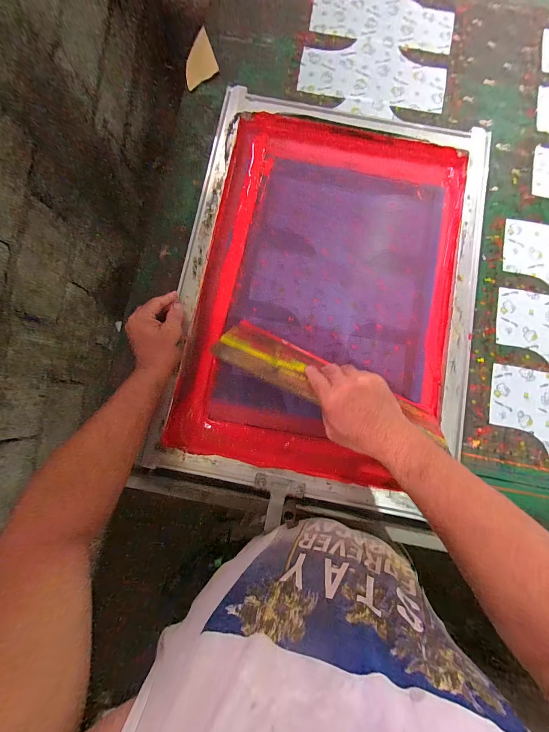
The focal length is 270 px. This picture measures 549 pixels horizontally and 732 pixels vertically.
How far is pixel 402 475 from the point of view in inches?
12.10

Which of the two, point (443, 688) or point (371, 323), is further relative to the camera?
point (371, 323)

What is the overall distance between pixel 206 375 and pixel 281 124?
1.773 feet

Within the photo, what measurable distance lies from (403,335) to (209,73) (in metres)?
0.72

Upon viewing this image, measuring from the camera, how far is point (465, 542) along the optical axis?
265mm

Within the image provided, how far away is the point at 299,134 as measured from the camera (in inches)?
22.30

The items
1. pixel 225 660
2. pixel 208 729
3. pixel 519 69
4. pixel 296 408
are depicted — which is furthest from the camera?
pixel 519 69

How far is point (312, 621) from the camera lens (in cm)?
23.8

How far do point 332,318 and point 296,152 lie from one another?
1.193 ft

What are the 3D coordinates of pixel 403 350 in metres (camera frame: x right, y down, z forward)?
(0.242, -0.029, 0.508)

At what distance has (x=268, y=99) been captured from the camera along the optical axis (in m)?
0.56

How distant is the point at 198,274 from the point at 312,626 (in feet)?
1.66

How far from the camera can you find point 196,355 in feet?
1.59

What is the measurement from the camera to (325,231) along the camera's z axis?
543mm

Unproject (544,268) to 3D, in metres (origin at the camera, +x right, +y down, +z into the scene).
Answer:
(0.537, -0.194, 0.538)

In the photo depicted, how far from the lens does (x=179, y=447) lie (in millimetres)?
459

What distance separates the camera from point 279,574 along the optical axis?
0.947 ft

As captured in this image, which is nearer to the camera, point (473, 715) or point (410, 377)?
point (473, 715)

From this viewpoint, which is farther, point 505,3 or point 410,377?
point 505,3

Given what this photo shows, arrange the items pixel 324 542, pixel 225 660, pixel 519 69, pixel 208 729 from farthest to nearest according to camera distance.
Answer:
pixel 519 69 > pixel 324 542 > pixel 225 660 > pixel 208 729

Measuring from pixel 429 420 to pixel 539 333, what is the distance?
306 millimetres

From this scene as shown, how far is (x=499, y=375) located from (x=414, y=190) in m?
0.40

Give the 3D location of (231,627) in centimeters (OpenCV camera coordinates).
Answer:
(-3.7, 22.3, 23.1)
